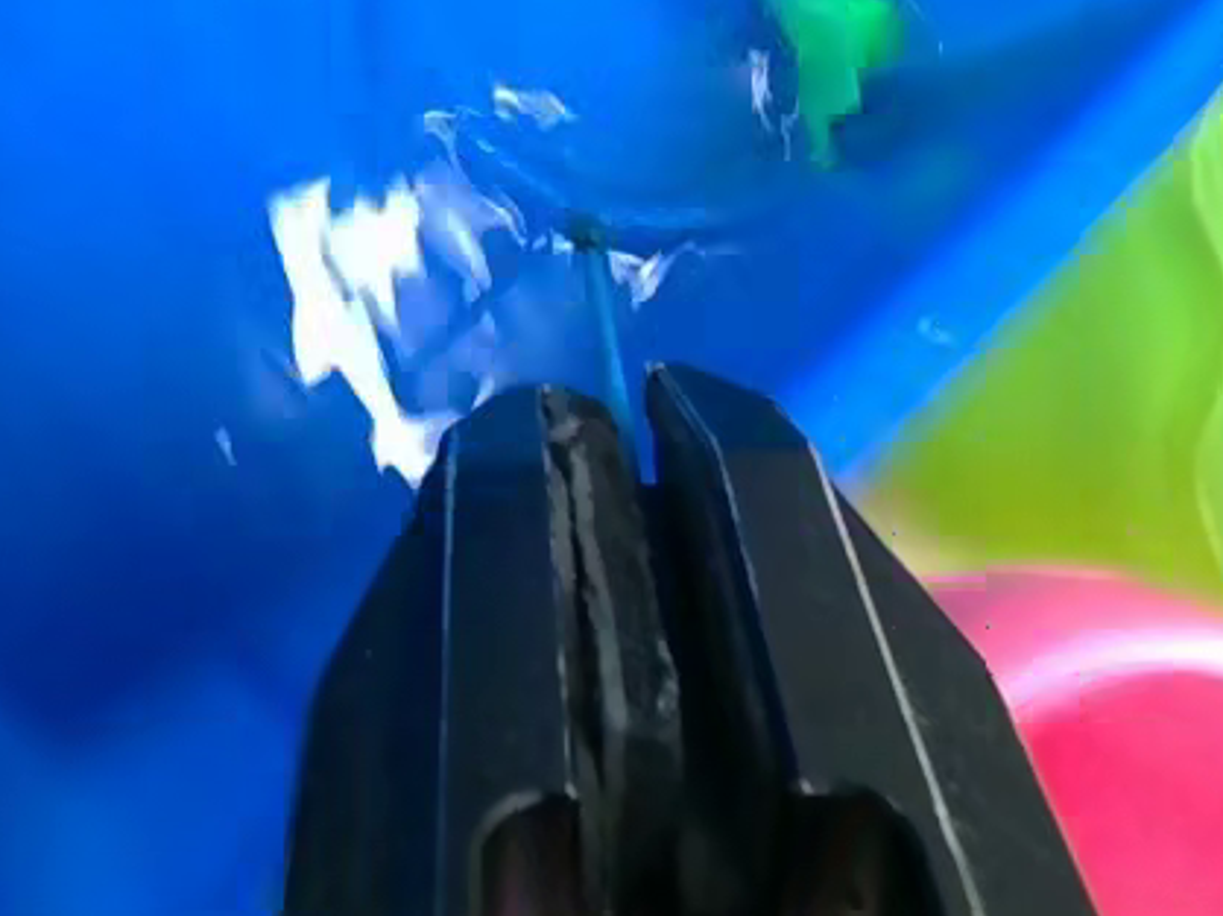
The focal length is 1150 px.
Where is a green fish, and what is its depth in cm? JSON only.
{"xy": [841, 24], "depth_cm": 19.6}
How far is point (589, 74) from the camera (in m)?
0.181
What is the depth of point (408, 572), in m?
0.066
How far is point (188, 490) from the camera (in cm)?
15.5
